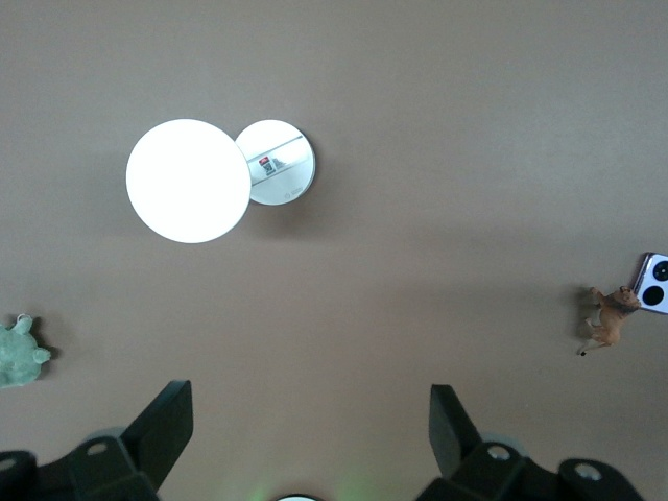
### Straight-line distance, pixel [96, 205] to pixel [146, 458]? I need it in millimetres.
609 mm.

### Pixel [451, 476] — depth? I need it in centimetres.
9.3 cm.

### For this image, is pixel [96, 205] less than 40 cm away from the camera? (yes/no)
No.

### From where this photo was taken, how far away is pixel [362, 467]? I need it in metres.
0.690 m.

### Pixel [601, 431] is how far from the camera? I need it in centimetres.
66.7 cm.

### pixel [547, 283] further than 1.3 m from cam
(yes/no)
No.

